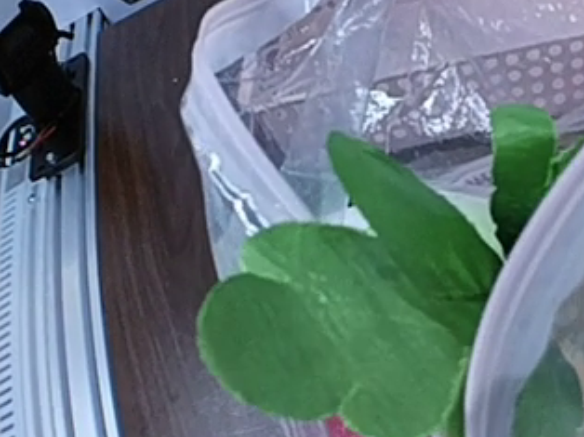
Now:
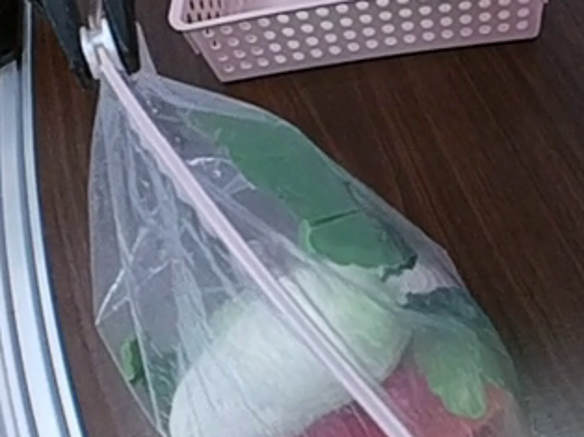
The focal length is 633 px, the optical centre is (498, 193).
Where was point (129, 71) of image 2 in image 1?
moved
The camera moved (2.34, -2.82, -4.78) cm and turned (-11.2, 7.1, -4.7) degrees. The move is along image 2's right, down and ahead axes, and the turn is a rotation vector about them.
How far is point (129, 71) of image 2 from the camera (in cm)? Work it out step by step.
Same point in image 1: it moved, so can't triangulate
Depth by eye ~ 15.1 cm
